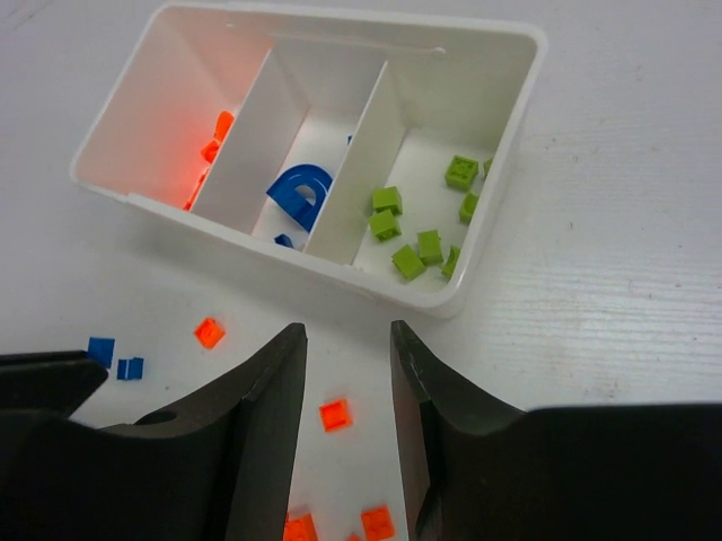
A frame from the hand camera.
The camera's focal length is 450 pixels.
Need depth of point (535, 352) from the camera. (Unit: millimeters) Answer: 253 millimeters.
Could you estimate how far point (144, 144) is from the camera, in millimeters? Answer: 321 millimeters.
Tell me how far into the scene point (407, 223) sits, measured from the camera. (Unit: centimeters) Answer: 29.4 centimeters.
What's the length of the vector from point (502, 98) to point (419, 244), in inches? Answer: 3.7 inches.
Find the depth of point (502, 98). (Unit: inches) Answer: 9.7 inches.
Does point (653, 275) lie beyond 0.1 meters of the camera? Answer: Yep.
